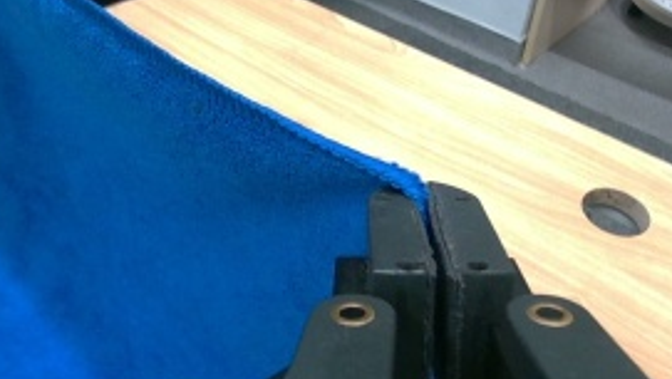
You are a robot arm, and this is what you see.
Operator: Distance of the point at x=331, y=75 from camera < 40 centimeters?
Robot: No
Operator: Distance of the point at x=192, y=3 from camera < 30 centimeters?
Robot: No
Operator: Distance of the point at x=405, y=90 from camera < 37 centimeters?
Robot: No
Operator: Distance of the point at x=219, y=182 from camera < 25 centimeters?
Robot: Yes
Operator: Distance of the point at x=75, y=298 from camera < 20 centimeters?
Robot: No
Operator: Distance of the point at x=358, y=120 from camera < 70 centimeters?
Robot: Yes
